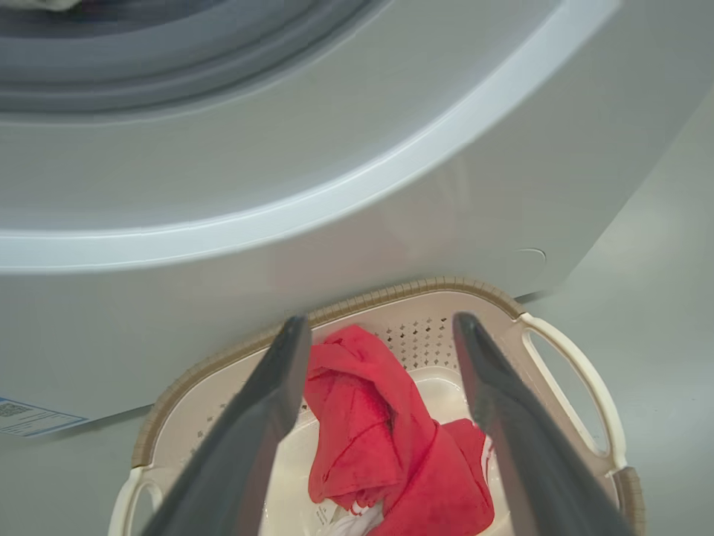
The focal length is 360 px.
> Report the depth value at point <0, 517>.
roughly 33.3 cm
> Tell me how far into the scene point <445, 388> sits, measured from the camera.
roughly 36.1 cm
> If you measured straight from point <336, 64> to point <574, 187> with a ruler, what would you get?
roughly 18.8 cm
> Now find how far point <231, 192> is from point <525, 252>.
roughly 24.2 cm
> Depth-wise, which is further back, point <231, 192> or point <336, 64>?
point <231, 192>
